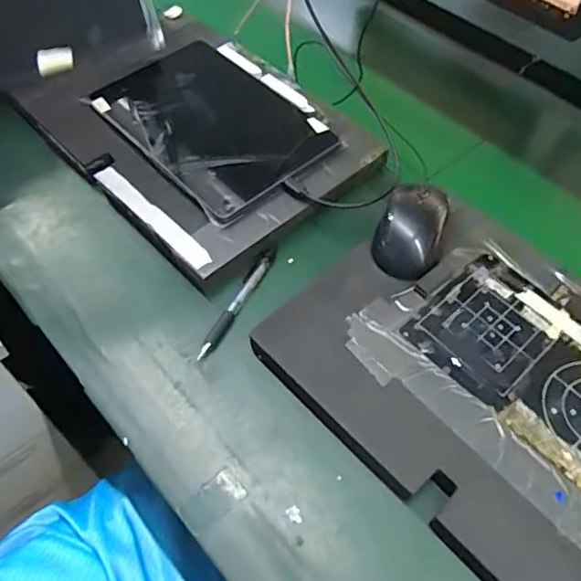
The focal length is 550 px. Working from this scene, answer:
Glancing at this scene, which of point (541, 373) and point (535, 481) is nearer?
point (535, 481)

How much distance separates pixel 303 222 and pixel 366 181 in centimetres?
10.6

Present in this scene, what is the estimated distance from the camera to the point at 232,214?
1.748ft

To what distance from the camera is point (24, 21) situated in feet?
1.391

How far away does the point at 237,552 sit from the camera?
39.7cm

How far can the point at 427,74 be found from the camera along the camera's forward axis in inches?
35.43

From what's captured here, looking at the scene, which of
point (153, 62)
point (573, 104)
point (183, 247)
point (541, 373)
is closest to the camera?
point (541, 373)

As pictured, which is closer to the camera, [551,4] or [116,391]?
[116,391]

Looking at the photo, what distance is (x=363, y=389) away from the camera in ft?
1.459

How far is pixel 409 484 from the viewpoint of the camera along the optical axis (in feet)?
1.326

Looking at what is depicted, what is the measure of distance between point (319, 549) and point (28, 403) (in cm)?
53.2

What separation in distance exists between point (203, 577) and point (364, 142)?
0.476 meters

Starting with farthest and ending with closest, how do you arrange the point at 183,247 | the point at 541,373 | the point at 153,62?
the point at 153,62, the point at 183,247, the point at 541,373

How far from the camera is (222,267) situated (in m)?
0.514

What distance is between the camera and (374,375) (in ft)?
1.477

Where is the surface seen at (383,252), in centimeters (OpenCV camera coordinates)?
(8.6, -3.5, 51.0)

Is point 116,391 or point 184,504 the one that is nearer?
point 184,504

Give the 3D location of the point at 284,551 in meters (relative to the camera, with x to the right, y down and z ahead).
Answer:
(-0.004, 0.190, 0.398)

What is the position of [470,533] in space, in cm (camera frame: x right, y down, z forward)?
(12.8, 17.2, 38.8)

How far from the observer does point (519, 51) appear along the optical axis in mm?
785

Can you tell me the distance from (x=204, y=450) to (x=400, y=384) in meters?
0.167

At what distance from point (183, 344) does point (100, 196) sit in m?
0.209

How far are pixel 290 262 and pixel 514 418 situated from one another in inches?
9.71
